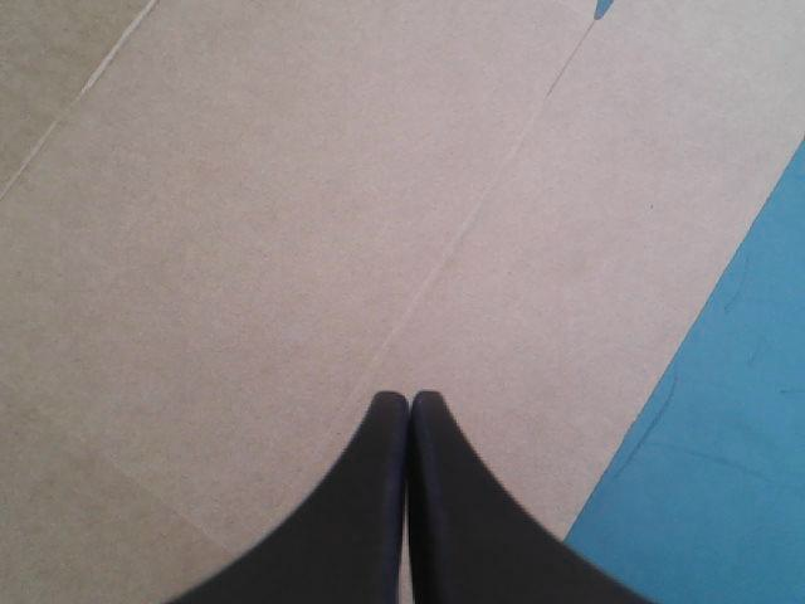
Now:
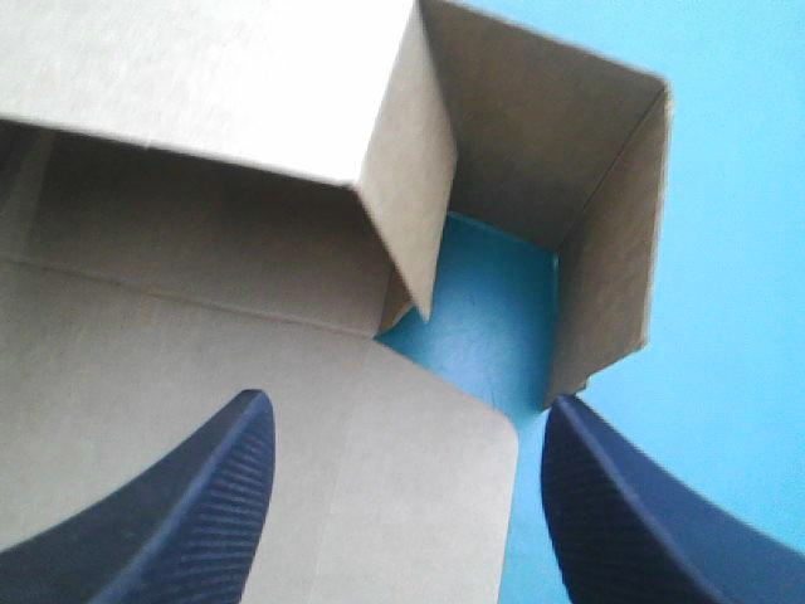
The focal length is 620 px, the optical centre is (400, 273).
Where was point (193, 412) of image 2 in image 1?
[325, 175]
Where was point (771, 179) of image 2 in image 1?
out of view
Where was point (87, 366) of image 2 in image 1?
[209, 85]
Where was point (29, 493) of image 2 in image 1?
[115, 219]
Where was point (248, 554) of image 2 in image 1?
on the gripper
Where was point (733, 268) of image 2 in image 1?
out of view
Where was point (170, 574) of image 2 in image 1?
on the gripper
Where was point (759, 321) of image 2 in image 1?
out of view
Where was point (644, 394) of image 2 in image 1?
out of view
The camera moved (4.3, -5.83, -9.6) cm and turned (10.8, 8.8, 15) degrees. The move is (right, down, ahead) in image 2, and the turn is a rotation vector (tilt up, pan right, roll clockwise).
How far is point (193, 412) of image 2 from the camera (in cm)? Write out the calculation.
Match in image 1: (325, 175)
Lens distortion: small
Without the rotation = (325, 175) rotated by (-10.8, -8.8, -15) degrees = (219, 326)
Shift in y = 326 - 412 = -86 px
Pixels from centre = 326 - 273 = 53 px
Depth = (focal length × move down - pixels from centre × move ahead) / shift = (620 × (-5.83) - 53 × (-9.6)) / (-86) = (-3614.6 - (-508.8)) / (-86) = -3105.8 / (-86) = 36.1 cm
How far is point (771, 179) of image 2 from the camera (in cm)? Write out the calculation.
Match in image 1: out of view, so can't triangulate
Estimated depth ≈ 41.7 cm
